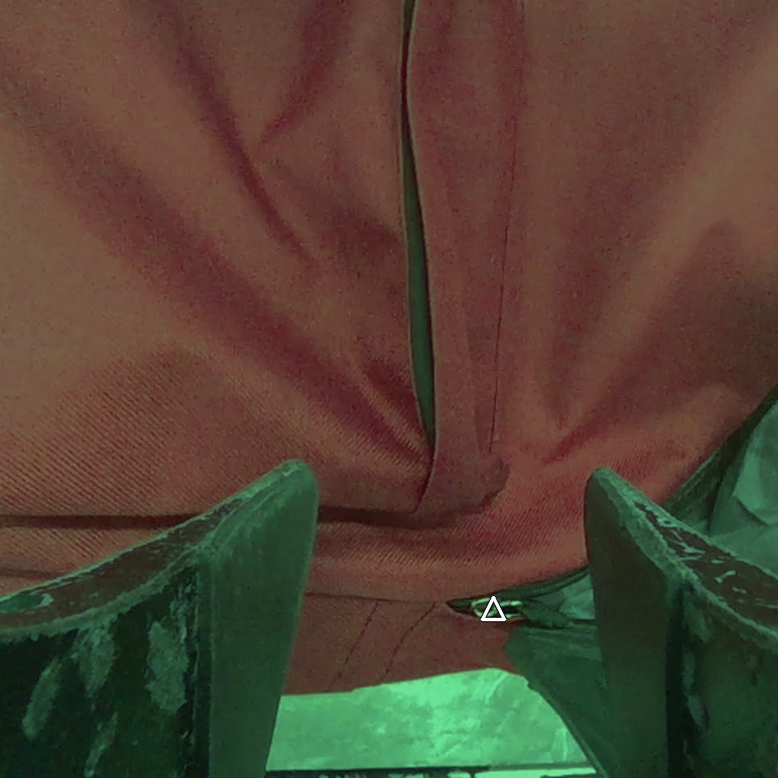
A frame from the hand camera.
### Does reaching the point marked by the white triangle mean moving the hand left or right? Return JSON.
{"result": "right"}

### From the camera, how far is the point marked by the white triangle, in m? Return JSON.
{"result_m": 0.265}

